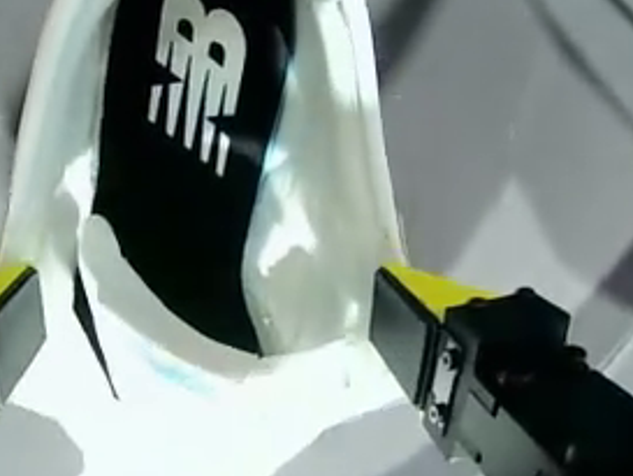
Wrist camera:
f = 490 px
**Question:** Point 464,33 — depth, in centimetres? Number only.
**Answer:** 21.0

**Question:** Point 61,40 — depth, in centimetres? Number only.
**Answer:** 9.2

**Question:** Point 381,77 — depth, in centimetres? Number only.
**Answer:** 20.6

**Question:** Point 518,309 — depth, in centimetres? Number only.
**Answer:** 8.8

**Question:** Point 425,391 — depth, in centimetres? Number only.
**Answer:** 9.6

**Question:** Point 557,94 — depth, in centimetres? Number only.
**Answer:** 24.3

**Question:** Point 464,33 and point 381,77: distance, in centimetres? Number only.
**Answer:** 4.8

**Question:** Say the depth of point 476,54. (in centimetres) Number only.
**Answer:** 21.6

